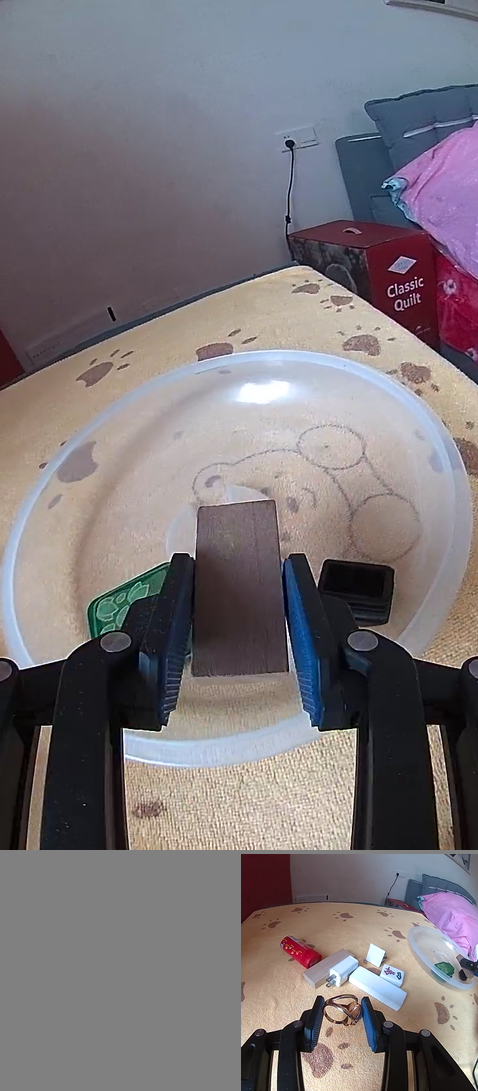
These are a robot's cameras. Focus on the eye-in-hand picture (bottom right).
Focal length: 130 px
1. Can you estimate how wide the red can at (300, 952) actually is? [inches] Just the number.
1.2
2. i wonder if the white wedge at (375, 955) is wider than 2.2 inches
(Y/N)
N
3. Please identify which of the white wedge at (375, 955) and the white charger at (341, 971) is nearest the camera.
white charger
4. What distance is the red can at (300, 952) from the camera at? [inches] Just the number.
8.1
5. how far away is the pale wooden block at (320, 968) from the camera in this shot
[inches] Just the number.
7.8
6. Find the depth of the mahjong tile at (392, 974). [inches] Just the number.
7.7
